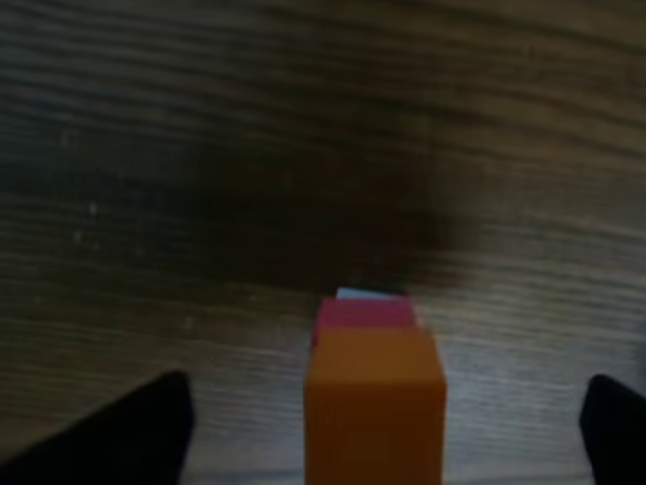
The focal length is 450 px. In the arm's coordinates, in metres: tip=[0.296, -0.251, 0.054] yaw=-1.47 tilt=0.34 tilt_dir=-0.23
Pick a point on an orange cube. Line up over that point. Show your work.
Orange cube: at (374, 381)
Spot straight below the gripper: (383, 402)
Error right in the image ≈ -0.003 m
Error up in the image ≈ 0.012 m
Image right, in the arm's axes = (cos(yaw), sin(yaw)) = (cos(-1.47), sin(-1.47)) = (0.101, -0.995)
Image up, in the arm's axes = (-sin(yaw), cos(yaw)) = (0.995, 0.101)
Move = error right · image right + error up · image up = -0.003 · (0.101, -0.995) + 0.012 · (0.995, 0.101) = (0.012, 0.004) m
Target = tip + move = (0.296, -0.251) + (0.012, 0.004) = (0.308, -0.247) m
Length of the move = √(0.012² + 0.004²) = 0.013 m
Lined up before moving (within 0.02 m)? 0.013 < 0.02, so yes
